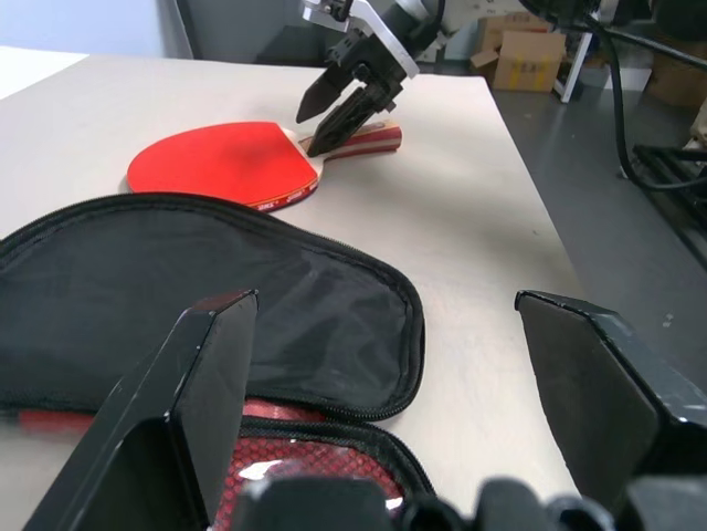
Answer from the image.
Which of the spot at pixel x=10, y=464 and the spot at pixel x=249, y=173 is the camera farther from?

spot at pixel x=249, y=173

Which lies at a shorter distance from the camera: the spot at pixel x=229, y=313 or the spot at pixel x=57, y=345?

spot at pixel x=229, y=313

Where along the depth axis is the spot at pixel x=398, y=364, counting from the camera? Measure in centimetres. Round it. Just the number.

23

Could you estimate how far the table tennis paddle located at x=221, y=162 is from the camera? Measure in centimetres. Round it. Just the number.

39

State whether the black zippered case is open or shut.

The black zippered case is open.

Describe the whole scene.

A red table tennis paddle and a black zippered case with a red mesh-patterned part lie on a pale table. A second robot arm reaches in from the top with its dark gripper at the paddle's handle, while the black jaws of the camera's own gripper frame the bottom of the view. Behind the table are a grey floor, cardboard boxes and some dark cables.

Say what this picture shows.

A robot's wrist camera looks over a pale table where another robot arm's gripper is at the handle of a red table tennis paddle, near a black zippered case.

